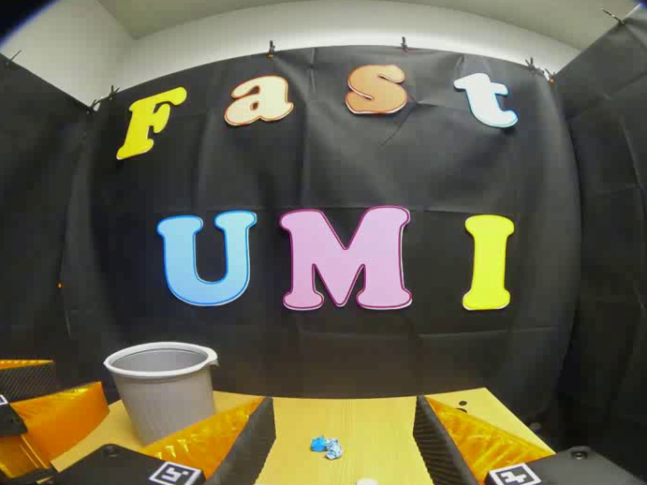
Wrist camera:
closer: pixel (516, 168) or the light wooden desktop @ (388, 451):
the light wooden desktop @ (388, 451)
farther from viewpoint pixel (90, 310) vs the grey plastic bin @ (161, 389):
pixel (90, 310)
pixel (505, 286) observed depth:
29.4 inches
